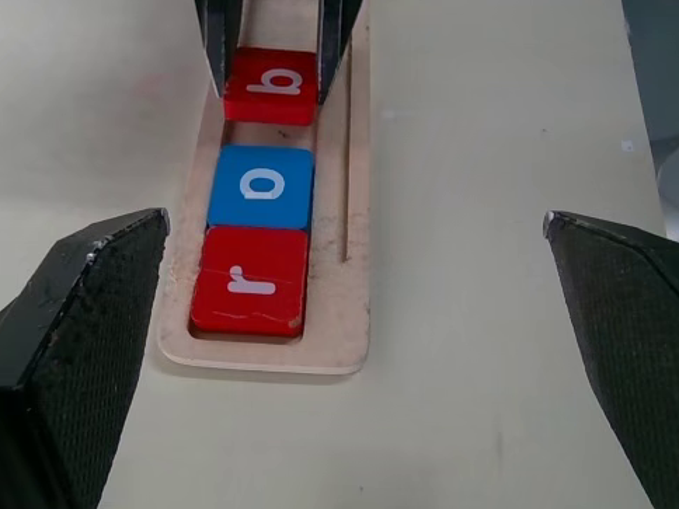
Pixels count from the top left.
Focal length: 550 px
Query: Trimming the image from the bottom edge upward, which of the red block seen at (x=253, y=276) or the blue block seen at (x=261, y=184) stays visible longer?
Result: the blue block
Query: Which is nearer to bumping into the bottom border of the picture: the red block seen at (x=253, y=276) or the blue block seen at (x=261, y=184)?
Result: the red block
